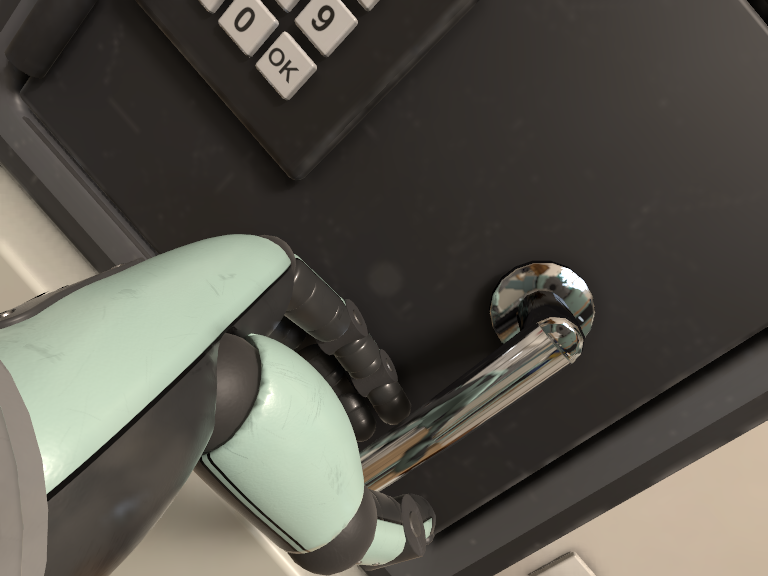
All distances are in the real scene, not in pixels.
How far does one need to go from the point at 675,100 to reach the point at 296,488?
177 mm

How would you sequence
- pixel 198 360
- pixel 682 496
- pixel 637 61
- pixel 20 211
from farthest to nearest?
pixel 682 496
pixel 20 211
pixel 637 61
pixel 198 360

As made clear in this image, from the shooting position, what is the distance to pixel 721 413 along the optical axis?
0.186m

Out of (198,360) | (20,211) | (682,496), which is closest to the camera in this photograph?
(198,360)

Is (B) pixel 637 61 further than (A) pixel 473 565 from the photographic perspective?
No

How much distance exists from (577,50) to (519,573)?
2.009ft

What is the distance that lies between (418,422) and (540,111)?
122 mm

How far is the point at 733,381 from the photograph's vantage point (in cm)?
18.3

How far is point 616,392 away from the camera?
0.195 meters

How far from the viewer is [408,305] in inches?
8.09

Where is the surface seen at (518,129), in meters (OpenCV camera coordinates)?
(0.051, -0.060, 0.182)

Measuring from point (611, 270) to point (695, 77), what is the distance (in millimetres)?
72

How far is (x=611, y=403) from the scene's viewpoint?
0.197m

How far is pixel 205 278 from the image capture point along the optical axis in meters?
0.093

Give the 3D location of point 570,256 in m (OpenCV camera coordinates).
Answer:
(0.073, -0.012, 0.188)

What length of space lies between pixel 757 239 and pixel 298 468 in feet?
0.592

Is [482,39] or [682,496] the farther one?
[682,496]

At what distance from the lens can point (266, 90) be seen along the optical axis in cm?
18.8

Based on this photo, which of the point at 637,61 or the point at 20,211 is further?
the point at 20,211

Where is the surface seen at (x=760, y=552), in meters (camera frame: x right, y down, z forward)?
(0.412, 0.290, 0.525)

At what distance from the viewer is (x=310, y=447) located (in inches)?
3.59

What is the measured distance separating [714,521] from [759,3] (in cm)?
56.2

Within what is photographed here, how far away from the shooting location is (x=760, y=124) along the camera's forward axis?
6.54 inches
